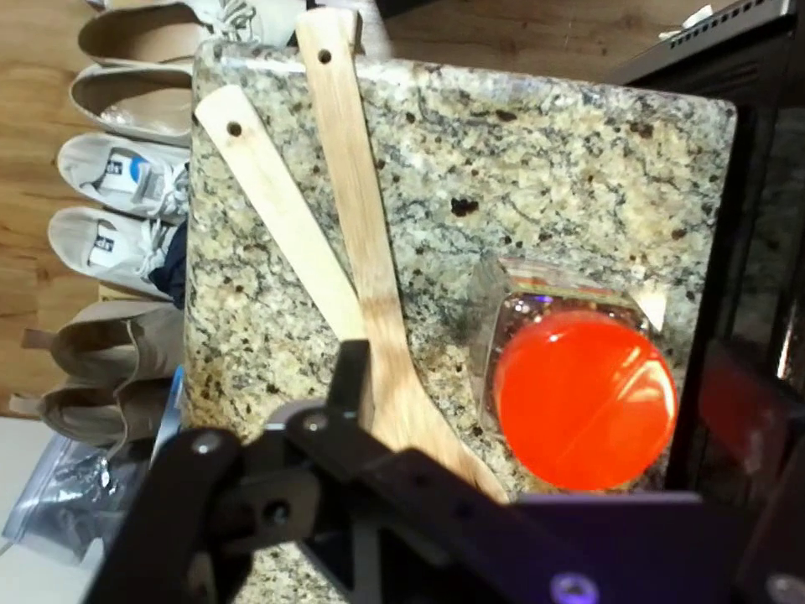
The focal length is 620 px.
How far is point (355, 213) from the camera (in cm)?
31.2
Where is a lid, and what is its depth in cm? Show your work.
Position in the image: (584, 384)
Opposite edges: (543, 317), (625, 481)
Size in pixels = sqrt((625 - 543)**2 + (481 - 317)**2) = 183 px
True size ~ 5.7 cm
Depth = focal length * true size / size in pixels = 620 * 5.7 / 183 = 19.3 cm
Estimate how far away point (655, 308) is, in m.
0.331
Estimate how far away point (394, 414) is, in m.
0.328
